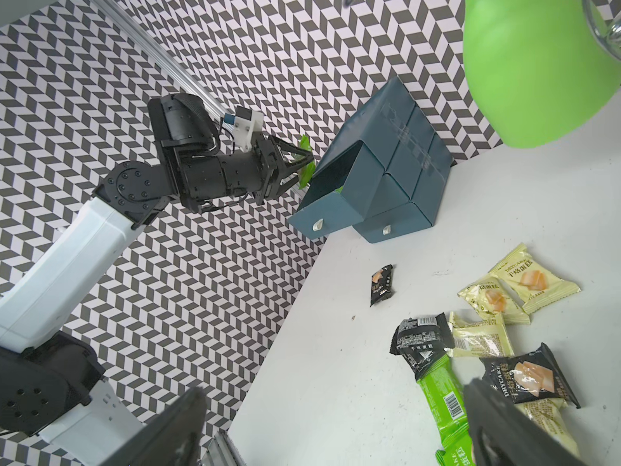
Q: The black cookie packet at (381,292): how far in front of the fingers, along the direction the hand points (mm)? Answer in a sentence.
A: The forward offset of the black cookie packet at (381,292) from the gripper's fingertips along the tool axis is 344 mm.
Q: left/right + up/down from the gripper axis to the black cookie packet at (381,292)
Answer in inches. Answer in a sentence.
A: The alignment correction needed for the black cookie packet at (381,292) in the gripper's frame is 4.6 in to the right and 8.4 in down.
